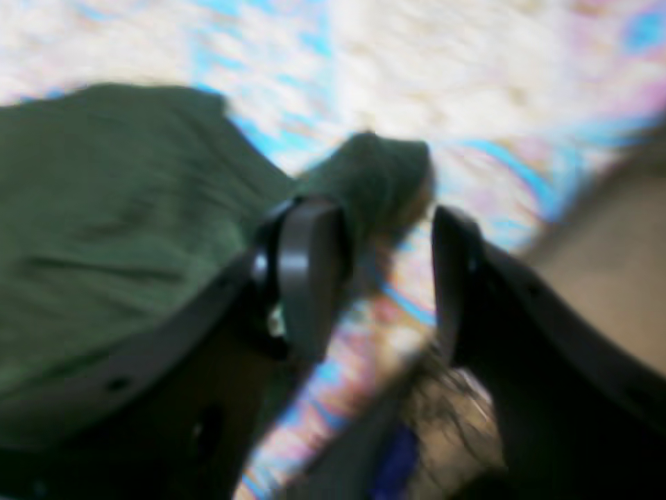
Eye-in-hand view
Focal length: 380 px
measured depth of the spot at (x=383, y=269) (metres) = 0.186
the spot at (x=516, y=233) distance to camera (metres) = 0.156
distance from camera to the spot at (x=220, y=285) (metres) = 0.087
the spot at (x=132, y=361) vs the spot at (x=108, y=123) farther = spot at (x=108, y=123)
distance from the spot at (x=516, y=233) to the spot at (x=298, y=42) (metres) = 0.134
